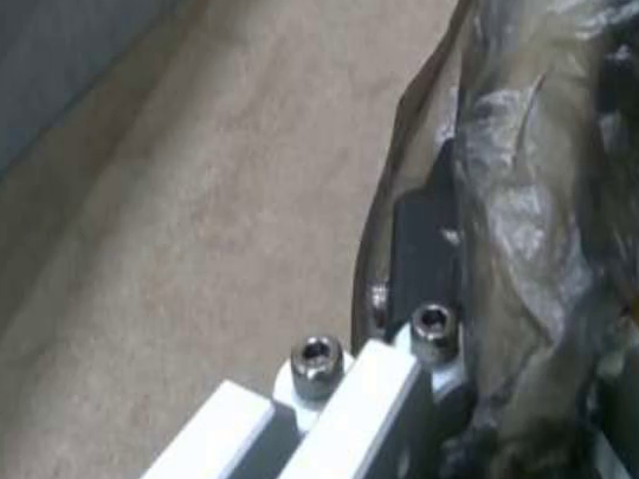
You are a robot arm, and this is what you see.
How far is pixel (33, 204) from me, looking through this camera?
68.2 cm.
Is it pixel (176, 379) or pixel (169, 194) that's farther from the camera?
Pixel (169, 194).
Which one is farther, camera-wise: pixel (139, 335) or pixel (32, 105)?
Pixel (32, 105).
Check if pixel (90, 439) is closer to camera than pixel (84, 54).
Yep.
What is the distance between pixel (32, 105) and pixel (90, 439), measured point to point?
31.3 cm.
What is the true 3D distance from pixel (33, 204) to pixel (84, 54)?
14.7 cm.
